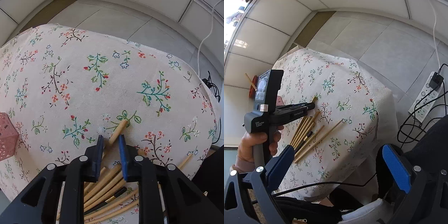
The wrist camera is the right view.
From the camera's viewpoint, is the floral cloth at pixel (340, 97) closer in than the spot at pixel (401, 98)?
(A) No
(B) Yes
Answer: (B)
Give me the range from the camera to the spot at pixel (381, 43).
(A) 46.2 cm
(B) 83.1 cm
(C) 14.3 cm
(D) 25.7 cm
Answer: (A)
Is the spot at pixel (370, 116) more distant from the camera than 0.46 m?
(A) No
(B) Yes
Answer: (A)
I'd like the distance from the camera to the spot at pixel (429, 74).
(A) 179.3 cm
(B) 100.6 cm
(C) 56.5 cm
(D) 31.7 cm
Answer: (D)
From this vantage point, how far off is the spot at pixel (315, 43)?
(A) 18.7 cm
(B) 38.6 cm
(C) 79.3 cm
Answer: (C)
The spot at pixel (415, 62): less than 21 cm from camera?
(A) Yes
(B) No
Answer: (B)
